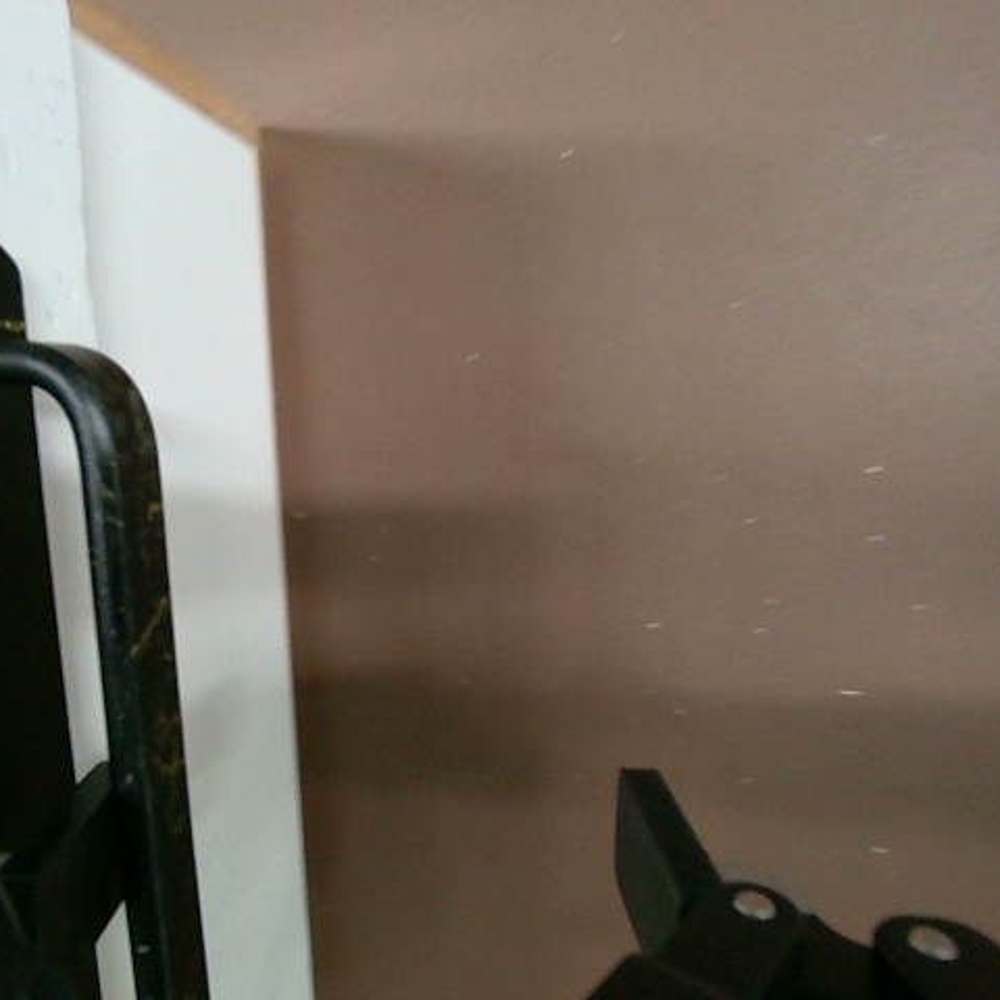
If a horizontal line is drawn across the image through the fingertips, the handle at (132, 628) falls above it.
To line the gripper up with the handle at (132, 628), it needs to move 3.5 centimetres left.
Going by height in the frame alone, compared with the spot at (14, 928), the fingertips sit higher.
